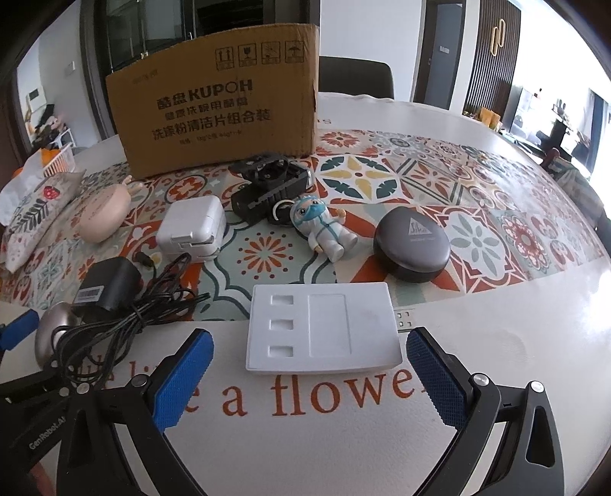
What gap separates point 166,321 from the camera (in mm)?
122

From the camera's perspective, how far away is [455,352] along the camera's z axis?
0.116 meters

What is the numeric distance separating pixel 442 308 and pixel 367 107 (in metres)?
0.474

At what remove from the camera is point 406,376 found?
110mm

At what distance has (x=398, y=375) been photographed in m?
0.111

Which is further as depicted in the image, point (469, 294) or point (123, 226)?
point (123, 226)

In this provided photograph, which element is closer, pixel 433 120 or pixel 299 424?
pixel 299 424

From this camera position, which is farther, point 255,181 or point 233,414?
point 255,181

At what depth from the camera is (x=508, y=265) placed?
15.7cm

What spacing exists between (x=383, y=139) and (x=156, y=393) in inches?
14.36

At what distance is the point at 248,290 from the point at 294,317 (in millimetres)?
43

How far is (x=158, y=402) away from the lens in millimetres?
55

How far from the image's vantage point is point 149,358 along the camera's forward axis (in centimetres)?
11.1

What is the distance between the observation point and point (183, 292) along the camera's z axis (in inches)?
5.55

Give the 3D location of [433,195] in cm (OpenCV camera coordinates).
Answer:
(12.9, -7.0, 21.3)

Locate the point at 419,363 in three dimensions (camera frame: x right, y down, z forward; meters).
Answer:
(0.051, 0.047, 0.093)

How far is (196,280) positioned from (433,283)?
0.535 ft

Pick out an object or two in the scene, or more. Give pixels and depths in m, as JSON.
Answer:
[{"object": "white tray", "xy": [321, 332], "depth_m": 0.110}]
